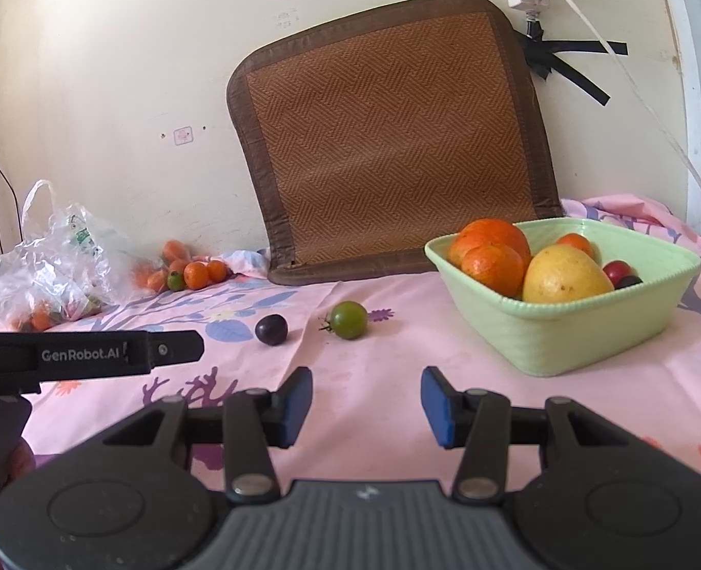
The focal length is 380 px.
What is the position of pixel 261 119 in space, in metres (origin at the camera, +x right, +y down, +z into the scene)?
(-0.121, -0.222, 0.469)

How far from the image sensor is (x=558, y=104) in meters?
0.41

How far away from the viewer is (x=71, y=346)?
0.391 feet

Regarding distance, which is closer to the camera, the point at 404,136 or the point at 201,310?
the point at 201,310

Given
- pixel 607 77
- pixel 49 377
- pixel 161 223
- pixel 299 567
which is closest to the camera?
pixel 299 567

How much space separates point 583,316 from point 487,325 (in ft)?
0.22

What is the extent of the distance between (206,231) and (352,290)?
0.31 meters

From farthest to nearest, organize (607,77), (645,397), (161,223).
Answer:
(161,223), (607,77), (645,397)

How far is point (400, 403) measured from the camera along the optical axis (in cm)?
20.3

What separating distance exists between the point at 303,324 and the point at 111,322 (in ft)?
0.89

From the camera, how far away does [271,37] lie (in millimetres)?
434

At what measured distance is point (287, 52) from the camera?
428mm

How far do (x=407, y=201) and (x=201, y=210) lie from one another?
12.19 inches

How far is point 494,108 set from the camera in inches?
15.94

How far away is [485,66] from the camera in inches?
15.33

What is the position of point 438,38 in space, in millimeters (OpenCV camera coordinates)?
(105, -301, 387)

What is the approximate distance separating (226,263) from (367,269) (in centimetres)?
22.0

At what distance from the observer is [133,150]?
0.53 m

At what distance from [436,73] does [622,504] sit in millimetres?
470

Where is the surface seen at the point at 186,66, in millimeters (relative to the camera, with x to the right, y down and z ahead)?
(-248, -325, 464)

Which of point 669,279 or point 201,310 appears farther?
point 201,310

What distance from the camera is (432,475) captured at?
152mm

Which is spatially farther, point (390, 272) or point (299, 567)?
point (390, 272)
